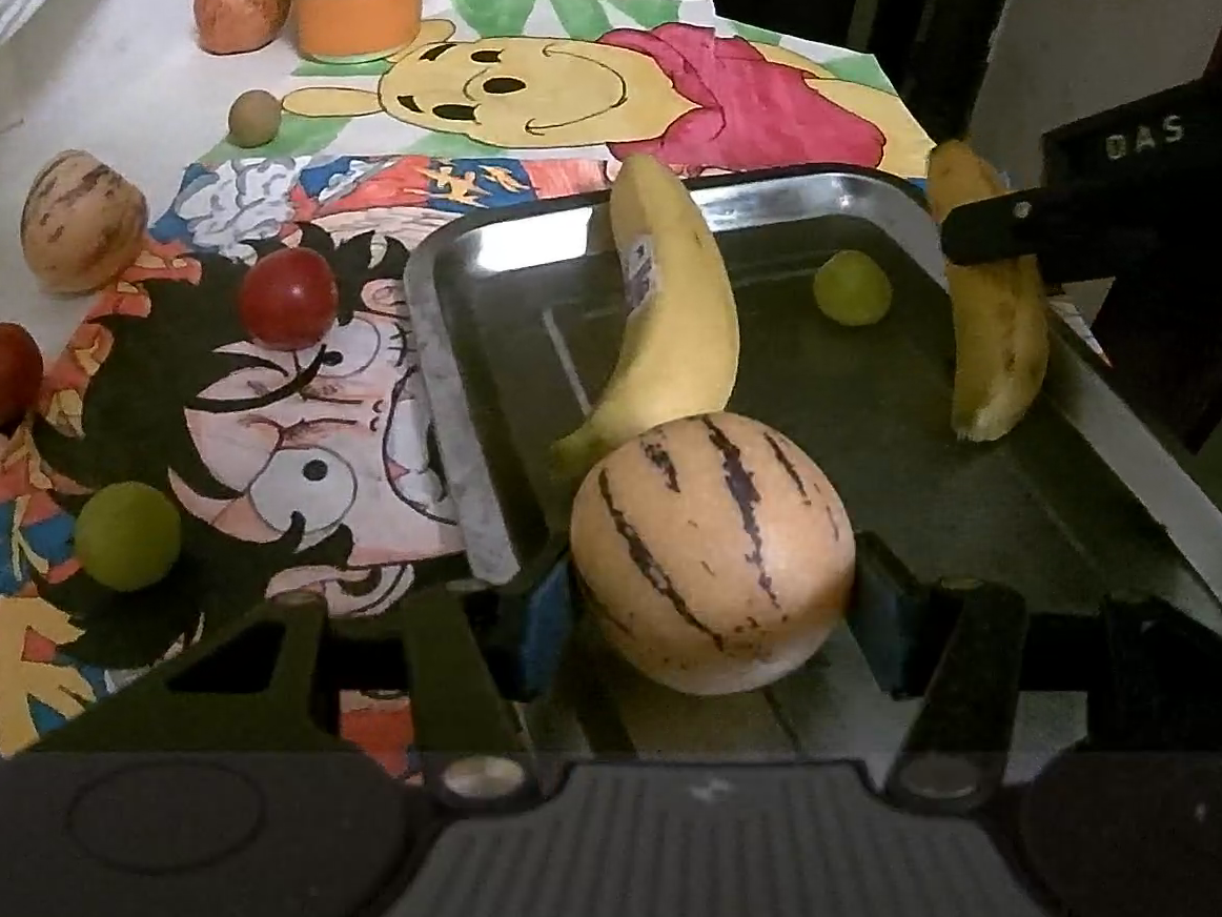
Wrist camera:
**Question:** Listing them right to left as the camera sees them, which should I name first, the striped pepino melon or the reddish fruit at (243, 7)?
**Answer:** The striped pepino melon.

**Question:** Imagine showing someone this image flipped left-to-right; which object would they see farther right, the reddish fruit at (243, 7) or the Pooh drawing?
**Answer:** The reddish fruit.

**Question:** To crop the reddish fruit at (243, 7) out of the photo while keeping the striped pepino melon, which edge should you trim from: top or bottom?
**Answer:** Top.

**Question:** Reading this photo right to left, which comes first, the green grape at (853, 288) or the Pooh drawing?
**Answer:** The green grape.

